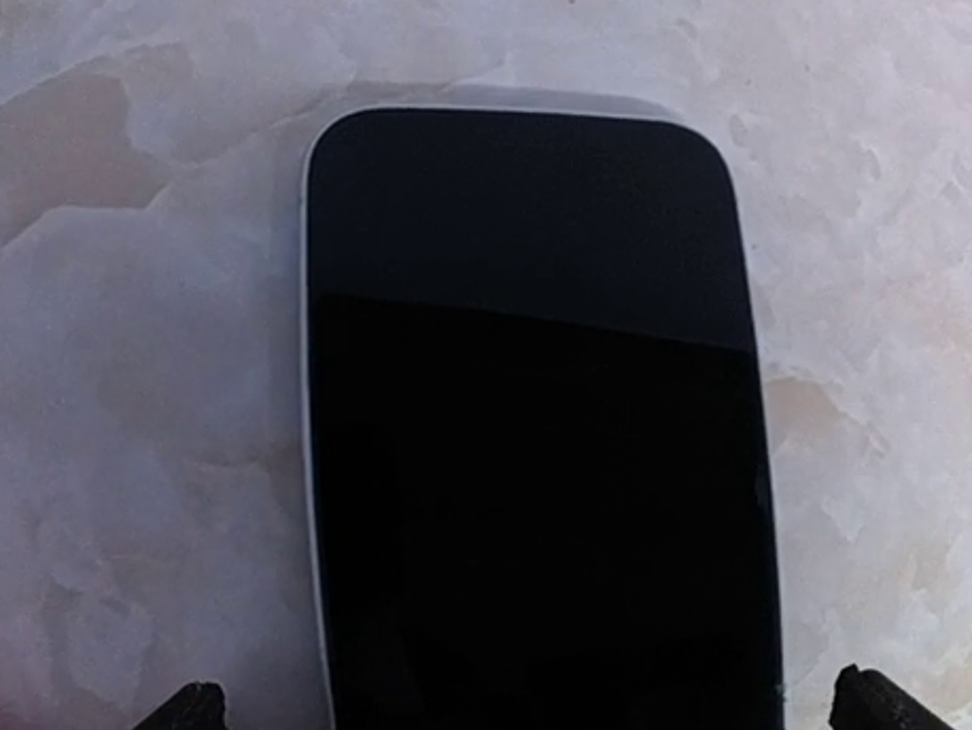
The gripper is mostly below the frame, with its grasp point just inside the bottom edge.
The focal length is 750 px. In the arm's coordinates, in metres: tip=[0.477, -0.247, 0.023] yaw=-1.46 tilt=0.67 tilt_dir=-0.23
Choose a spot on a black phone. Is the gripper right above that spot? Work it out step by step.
Black phone: pixel (546, 529)
Spot straight below the gripper: (512, 705)
Gap right in the picture ≈ 0.005 m
Gap up in the picture ≈ 0.027 m
Picture right, in the arm's axes = (cos(yaw), sin(yaw)) = (cos(-1.46), sin(-1.46)) = (0.111, -0.994)
Picture up, in the arm's axes = (-sin(yaw), cos(yaw)) = (0.994, 0.111)
Move = gap right · picture right + gap up · picture up = 0.005 · (0.111, -0.994) + 0.027 · (0.994, 0.111) = (0.027, -0.002) m
New position = tip + move = (0.477, -0.247) + (0.027, -0.002) = (0.504, -0.249) m
Distance to move = √(0.027² + (-0.002)²) = 0.027 m
Lined up (within 0.02 m)? 0.027 ≥ 0.02, so no
